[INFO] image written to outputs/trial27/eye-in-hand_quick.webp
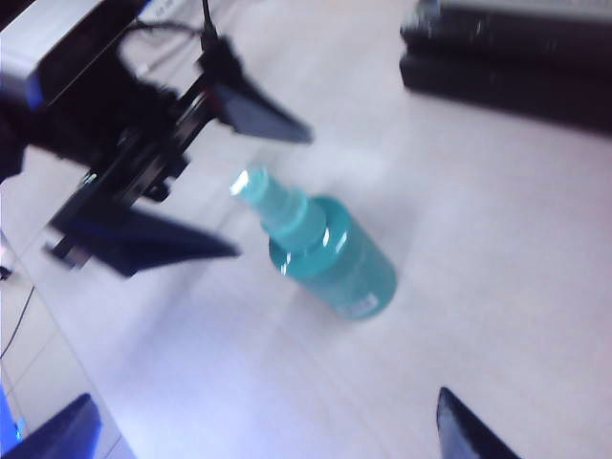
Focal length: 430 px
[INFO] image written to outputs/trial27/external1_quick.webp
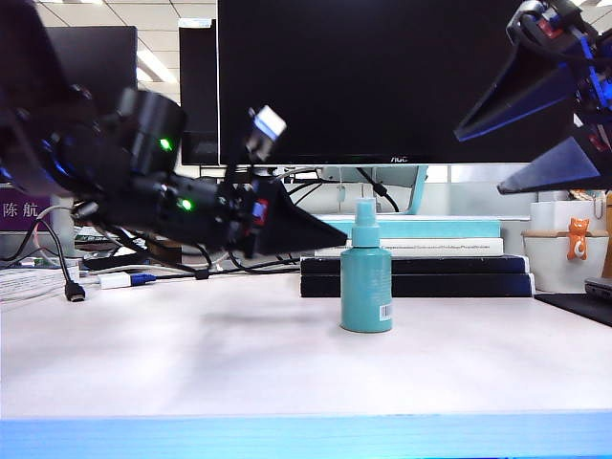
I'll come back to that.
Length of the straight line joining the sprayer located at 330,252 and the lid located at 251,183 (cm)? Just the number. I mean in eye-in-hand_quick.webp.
5.1
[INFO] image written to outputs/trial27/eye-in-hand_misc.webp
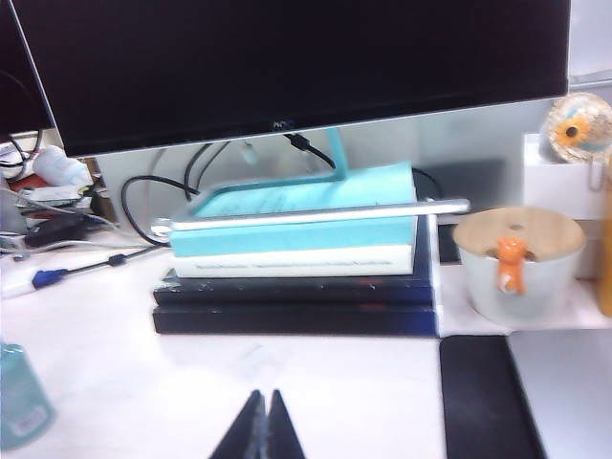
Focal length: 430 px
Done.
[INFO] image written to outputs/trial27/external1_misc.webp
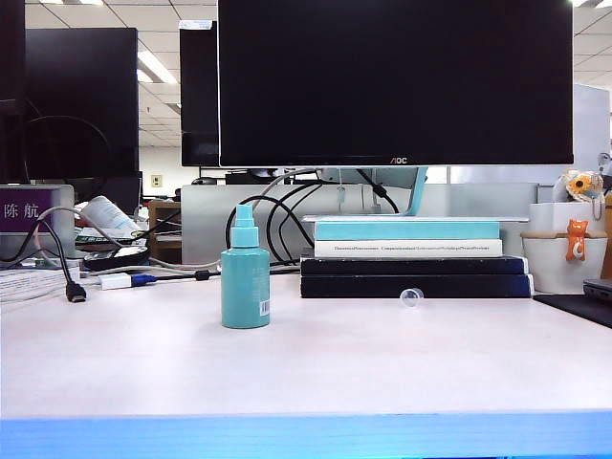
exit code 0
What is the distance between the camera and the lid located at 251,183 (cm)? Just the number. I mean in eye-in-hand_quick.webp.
18.4
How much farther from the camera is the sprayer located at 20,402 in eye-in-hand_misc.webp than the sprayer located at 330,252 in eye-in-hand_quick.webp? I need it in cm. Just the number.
13.7
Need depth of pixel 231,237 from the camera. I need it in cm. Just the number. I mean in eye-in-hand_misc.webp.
44.6
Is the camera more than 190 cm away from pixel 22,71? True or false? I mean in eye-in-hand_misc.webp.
false
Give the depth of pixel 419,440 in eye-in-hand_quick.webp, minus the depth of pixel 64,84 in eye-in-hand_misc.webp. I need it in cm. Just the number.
-25.7
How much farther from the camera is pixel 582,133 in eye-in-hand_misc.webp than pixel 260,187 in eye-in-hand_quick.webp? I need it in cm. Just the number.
20.2
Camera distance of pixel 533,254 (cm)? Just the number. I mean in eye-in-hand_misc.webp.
34.8
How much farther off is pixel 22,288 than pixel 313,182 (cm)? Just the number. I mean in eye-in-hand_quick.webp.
141.9
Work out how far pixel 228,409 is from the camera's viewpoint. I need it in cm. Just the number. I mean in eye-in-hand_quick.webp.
27.5
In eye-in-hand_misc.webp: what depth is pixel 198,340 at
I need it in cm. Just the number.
44.6
